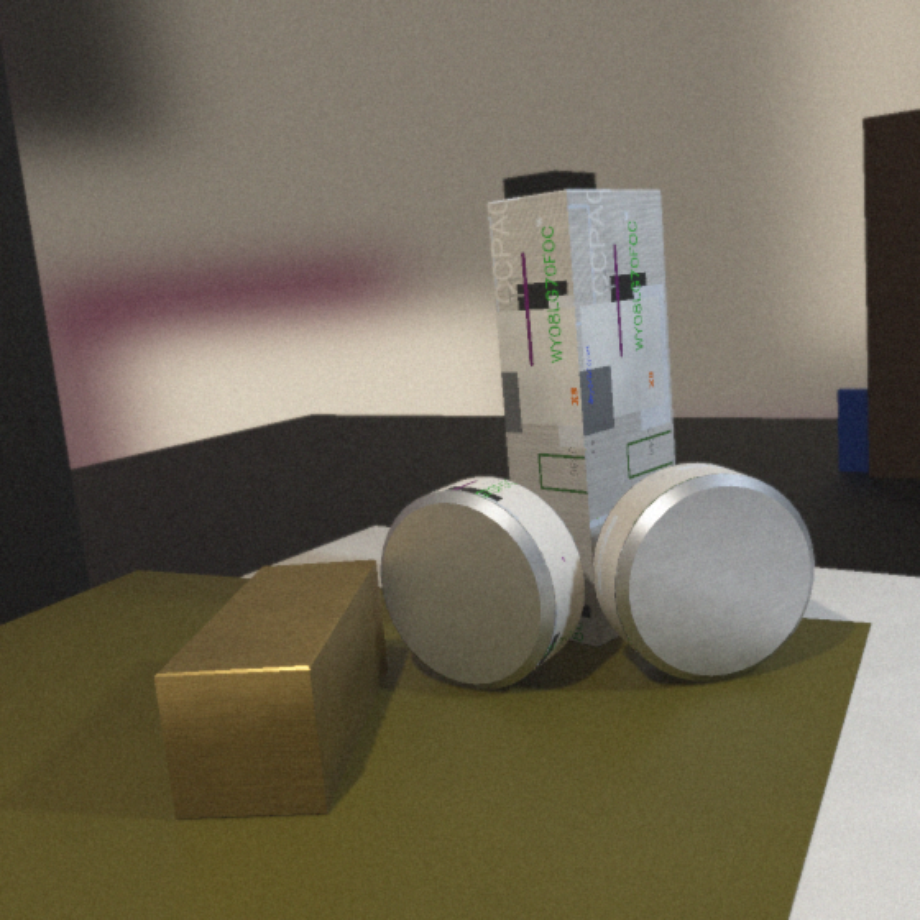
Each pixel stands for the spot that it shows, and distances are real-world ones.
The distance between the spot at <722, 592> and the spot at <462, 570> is 10.3 centimeters.
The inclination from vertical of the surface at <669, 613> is 0°.
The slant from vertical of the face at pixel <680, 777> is 90°.
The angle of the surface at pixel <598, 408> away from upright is 0°.
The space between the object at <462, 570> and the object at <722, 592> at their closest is 0.5 centimeters.
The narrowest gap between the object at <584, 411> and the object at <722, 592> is 2.3 centimeters.
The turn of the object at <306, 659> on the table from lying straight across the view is 85°.
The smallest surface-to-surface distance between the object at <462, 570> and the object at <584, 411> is 2.8 centimeters.
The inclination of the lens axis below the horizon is 10°.
